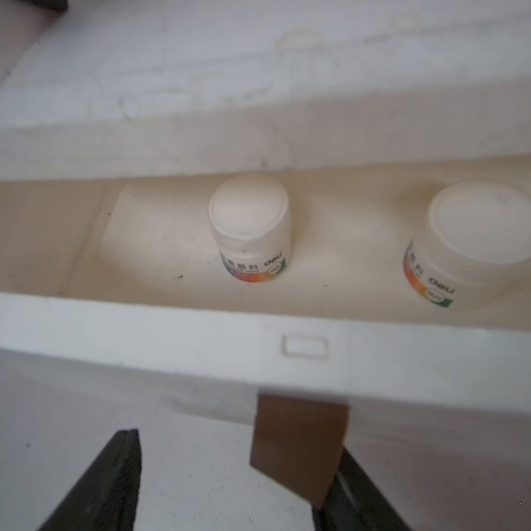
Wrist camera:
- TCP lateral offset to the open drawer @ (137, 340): Left 1.0 inches.
